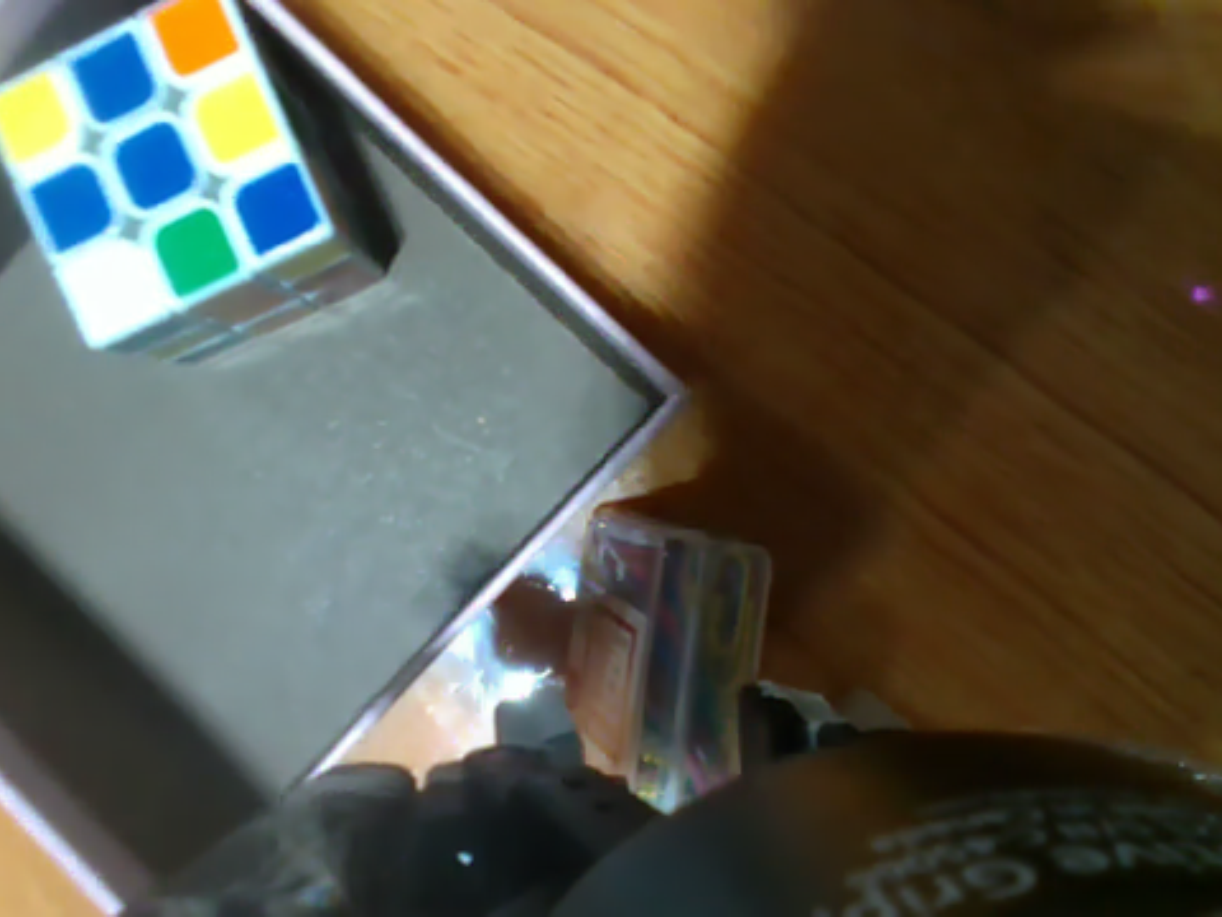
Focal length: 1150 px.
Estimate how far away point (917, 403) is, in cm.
26.5
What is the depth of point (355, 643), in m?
0.281
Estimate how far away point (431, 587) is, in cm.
27.8
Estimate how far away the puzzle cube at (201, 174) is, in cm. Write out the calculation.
True span ≈ 5.7 cm
Edges: (46, 253), (305, 123)
Apparent span = sqrt((305 - 46)^2 + (253 - 123)^2) = 290 px
Distance from the camera = focal length * true span / apparent span = 1150 * 5.7 / 290 = 22.6 cm
